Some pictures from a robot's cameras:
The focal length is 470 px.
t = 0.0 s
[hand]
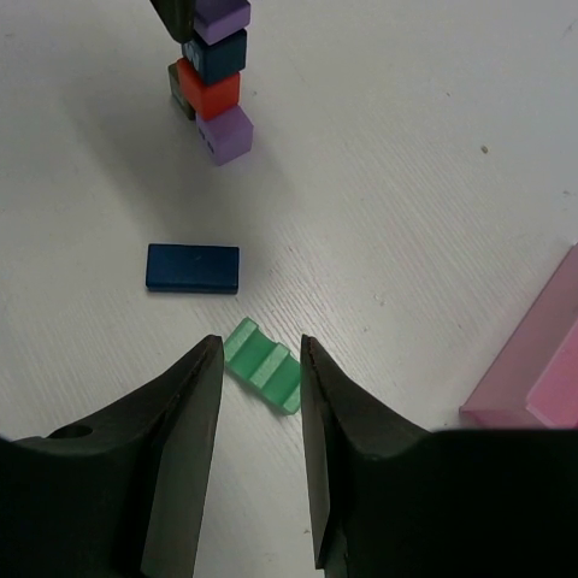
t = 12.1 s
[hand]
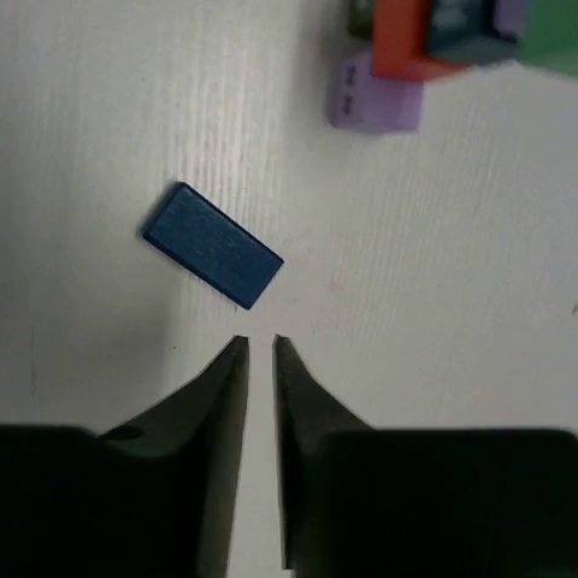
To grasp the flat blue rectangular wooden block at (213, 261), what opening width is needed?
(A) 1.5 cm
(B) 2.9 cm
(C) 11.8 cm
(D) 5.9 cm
B
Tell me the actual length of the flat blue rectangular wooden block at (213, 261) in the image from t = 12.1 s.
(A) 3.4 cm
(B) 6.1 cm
B
